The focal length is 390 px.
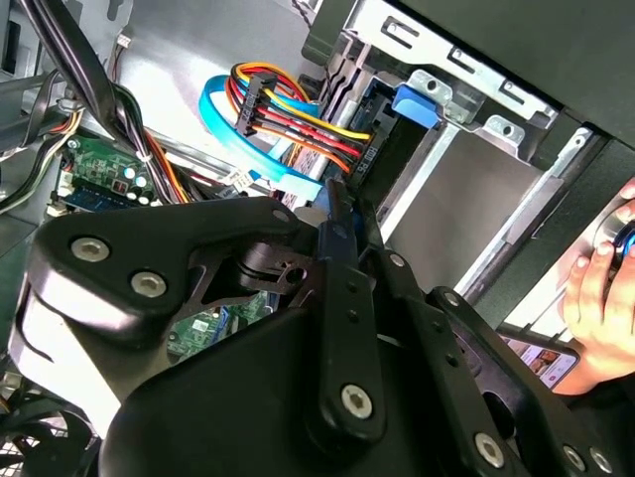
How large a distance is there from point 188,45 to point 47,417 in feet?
1.066

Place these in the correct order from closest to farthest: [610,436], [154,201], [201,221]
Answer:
[201,221], [154,201], [610,436]

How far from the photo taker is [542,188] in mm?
153

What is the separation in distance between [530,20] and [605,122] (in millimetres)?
47

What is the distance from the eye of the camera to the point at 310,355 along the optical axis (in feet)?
0.255

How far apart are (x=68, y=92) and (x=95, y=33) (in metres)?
0.056

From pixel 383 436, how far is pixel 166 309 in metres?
0.043

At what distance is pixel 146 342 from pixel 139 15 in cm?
26.9

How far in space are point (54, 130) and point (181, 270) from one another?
0.241m

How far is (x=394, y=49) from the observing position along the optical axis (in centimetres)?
12.5

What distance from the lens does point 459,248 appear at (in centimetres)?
21.9

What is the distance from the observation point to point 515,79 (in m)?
0.131

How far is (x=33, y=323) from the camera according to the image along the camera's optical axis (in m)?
0.074

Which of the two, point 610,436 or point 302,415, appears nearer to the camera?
point 302,415

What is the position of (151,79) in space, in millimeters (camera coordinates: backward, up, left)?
(-282, 113, 119)

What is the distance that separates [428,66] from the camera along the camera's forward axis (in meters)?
0.138

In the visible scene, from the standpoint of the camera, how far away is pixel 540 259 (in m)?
0.160

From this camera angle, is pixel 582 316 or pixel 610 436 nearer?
pixel 582 316

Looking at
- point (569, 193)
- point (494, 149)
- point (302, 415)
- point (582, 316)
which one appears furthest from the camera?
point (582, 316)

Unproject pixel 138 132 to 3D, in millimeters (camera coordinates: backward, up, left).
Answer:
(-224, 59, 102)

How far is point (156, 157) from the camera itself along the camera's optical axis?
0.236 meters

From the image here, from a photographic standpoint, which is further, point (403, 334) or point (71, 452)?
point (71, 452)

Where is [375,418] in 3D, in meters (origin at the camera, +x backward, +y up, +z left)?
(-0.065, -0.030, -0.010)
